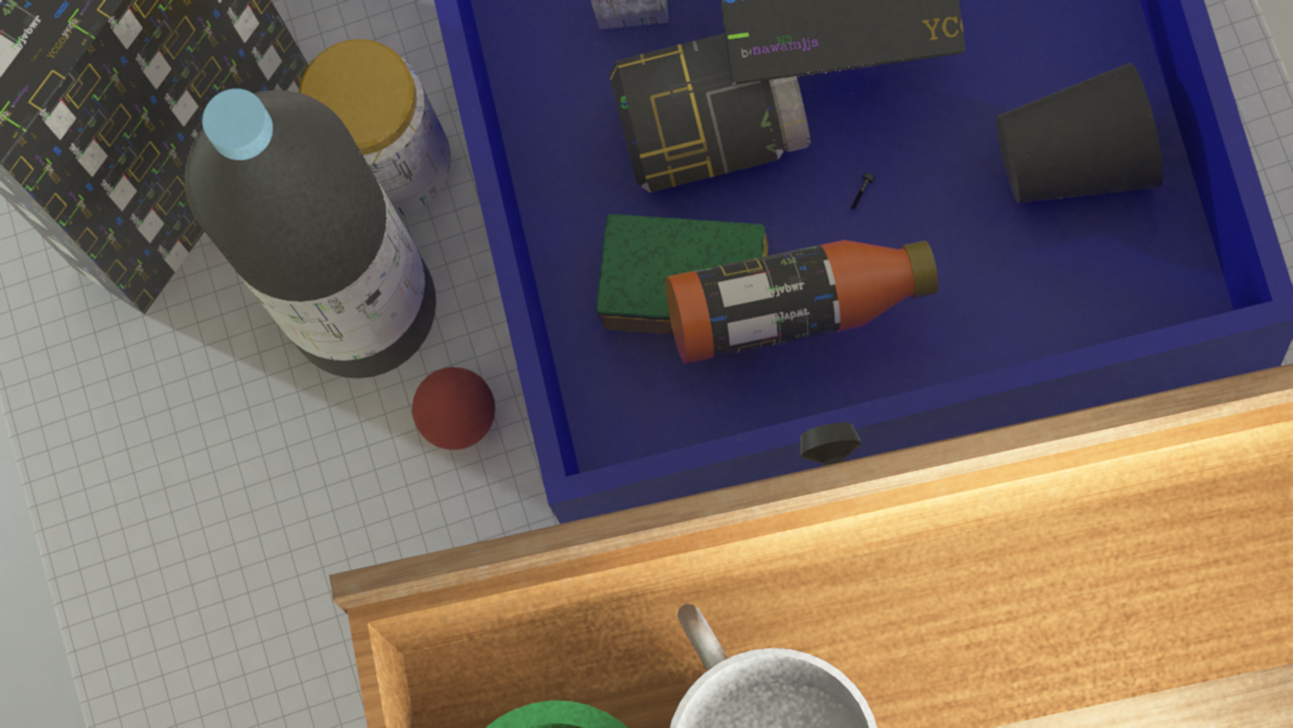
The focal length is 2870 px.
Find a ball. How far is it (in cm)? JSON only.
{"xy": [453, 408], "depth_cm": 158.1}
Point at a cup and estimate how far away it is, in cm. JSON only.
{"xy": [1082, 140], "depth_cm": 156.4}
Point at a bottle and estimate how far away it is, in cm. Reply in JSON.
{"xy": [792, 296], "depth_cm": 154.0}
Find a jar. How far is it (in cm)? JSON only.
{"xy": [383, 117], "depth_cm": 155.4}
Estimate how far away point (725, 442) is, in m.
1.485
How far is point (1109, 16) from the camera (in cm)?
164.9
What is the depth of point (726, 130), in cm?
158.4
